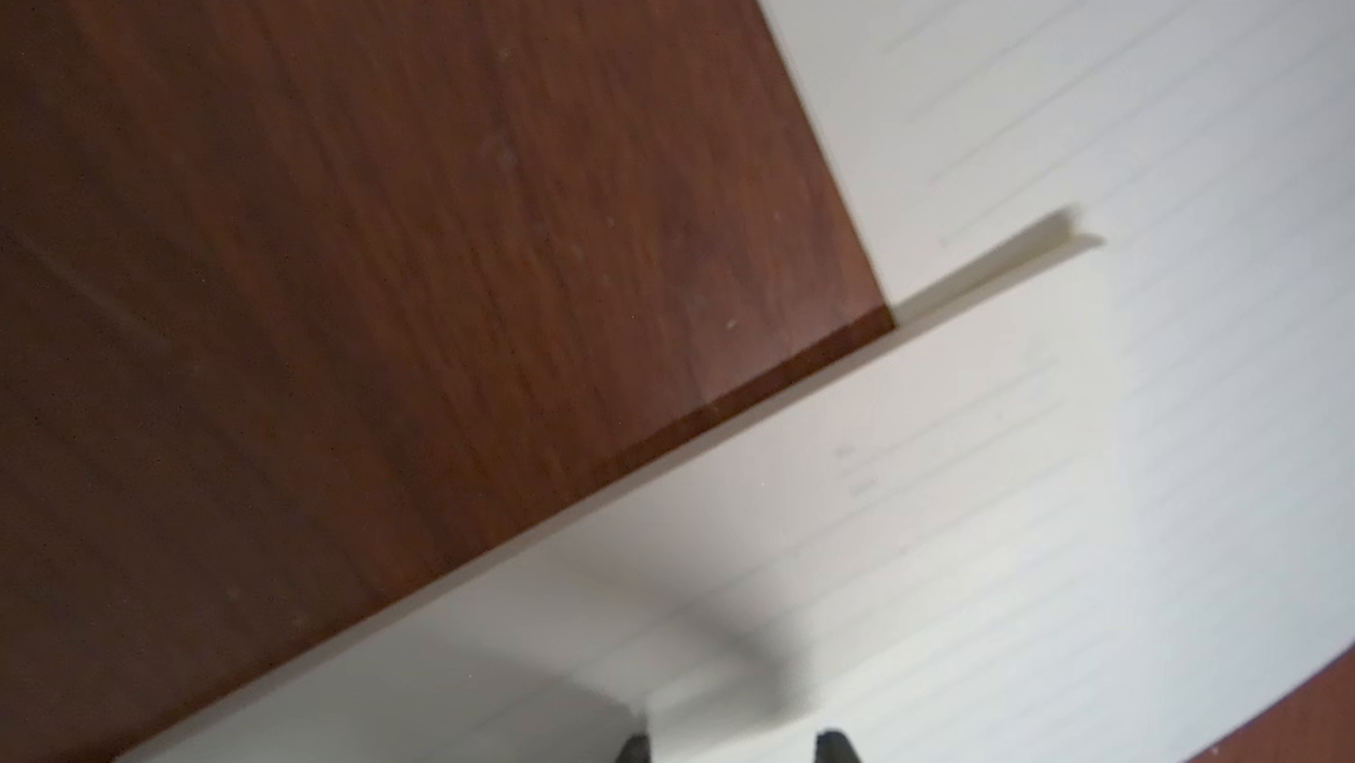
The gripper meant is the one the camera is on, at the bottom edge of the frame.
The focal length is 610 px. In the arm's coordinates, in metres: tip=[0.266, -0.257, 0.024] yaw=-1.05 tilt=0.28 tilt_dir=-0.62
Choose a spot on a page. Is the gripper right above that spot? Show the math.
Page: pixel (860, 570)
Spot straight below the gripper: (731, 697)
Error right in the image ~ 0.022 m
Error up in the image ~ 0.020 m
Image right, in the arm's axes = (cos(yaw), sin(yaw)) = (cos(-1.05), sin(-1.05)) = (0.498, -0.867)
Image up, in the arm's axes = (-sin(yaw), cos(yaw)) = (0.867, 0.498)
Move = error right * image right + error up * image up = 0.022 * (0.498, -0.867) + 0.020 * (0.867, 0.498) = (0.028, -0.009) m
Target = tip + move = (0.266, -0.257) + (0.028, -0.009) = (0.294, -0.266) m
Length of the move = sqrt(0.028**2 + (-0.009)**2) = 0.029 m
Lined up (within 0.02 m)? 0.029 >= 0.02, so no
